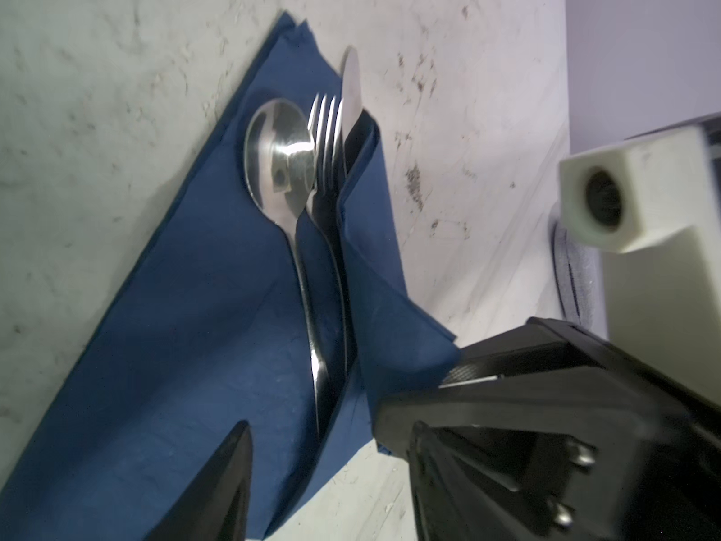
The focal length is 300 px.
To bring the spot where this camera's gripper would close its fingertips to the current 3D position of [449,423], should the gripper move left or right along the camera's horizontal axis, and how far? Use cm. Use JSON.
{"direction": "right", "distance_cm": 4.0}

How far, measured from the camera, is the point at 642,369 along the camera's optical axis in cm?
12.0

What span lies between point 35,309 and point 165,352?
3.8 centimetres

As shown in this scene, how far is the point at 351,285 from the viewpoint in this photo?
139 mm

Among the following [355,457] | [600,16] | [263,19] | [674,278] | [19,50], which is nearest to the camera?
[19,50]

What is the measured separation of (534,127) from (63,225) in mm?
402

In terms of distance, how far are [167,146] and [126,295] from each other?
0.052 m

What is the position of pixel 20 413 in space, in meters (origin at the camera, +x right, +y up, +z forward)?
(-0.101, -0.040, 0.082)

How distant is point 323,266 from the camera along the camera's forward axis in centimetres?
15.3

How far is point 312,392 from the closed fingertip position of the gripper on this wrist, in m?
0.060

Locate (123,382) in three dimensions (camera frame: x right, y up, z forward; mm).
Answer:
(-80, -35, 97)

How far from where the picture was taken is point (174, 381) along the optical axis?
0.354 feet

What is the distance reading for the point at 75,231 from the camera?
3.49 inches

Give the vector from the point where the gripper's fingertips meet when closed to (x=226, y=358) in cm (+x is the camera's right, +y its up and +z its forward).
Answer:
(-4.6, 1.6, 2.7)

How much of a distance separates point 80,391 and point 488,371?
14.7 cm

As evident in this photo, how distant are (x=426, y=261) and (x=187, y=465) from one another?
170 millimetres

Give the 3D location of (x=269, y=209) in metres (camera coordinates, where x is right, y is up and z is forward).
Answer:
(-0.040, 0.025, 0.129)

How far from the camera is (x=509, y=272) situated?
0.315m

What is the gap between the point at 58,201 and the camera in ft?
0.281

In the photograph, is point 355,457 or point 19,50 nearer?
point 19,50

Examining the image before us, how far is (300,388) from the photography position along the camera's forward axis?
0.483ft

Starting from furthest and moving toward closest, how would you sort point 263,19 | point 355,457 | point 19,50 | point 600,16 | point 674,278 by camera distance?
point 600,16, point 355,457, point 263,19, point 674,278, point 19,50

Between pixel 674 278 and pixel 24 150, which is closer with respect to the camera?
pixel 24 150

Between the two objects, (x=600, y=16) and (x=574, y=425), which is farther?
(x=600, y=16)

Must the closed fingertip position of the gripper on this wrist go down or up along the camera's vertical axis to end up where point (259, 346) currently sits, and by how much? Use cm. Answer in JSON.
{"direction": "up", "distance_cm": 1.9}

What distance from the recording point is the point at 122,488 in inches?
3.86

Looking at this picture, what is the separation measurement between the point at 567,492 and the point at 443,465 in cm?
5.9
